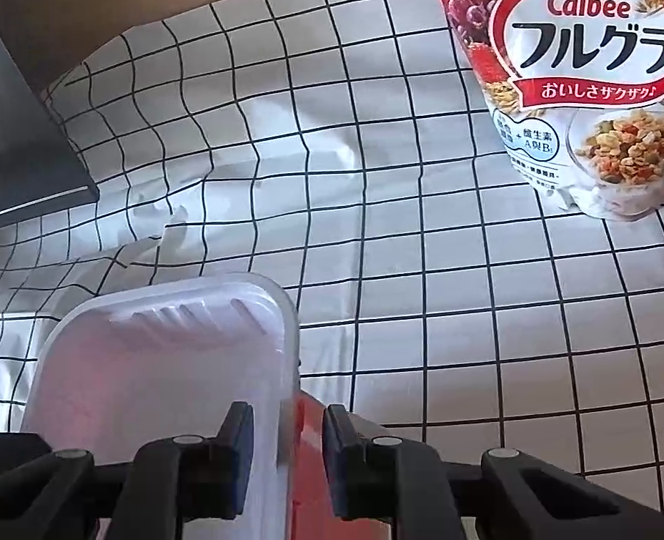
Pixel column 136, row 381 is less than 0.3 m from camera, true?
Yes.
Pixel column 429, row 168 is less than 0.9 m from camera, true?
Yes.
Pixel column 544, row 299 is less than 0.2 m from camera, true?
No.
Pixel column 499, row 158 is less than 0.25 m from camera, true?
No.
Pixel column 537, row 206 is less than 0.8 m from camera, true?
Yes.
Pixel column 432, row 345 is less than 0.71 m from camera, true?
Yes.
